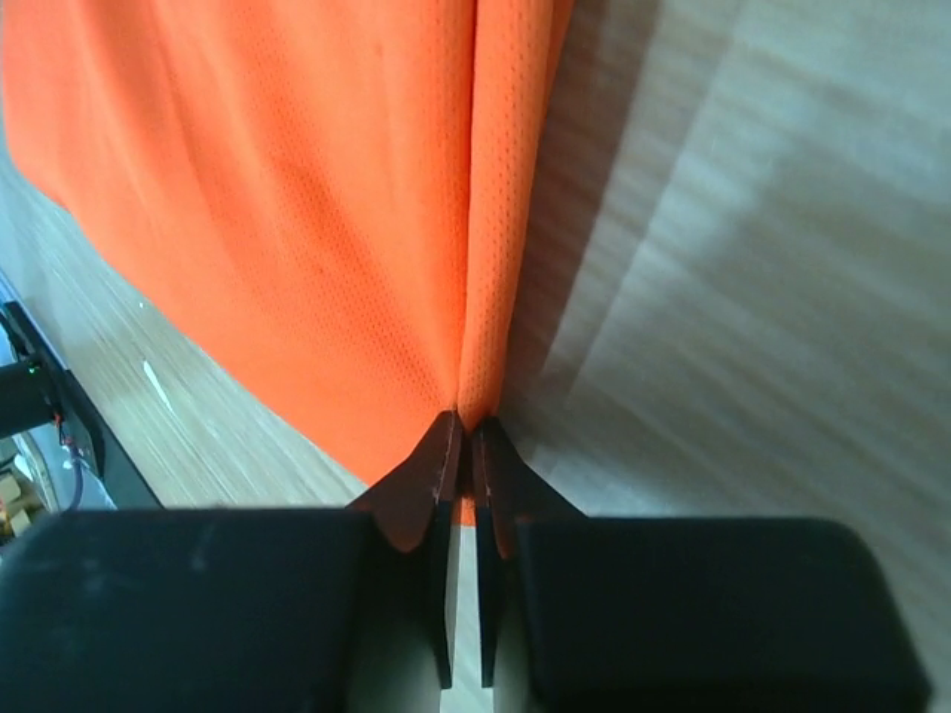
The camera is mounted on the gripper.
To be level with the orange cloth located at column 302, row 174, the gripper must still advance 51 mm.
The left-right offset of the orange cloth with respect to the end effector is 43 mm left.
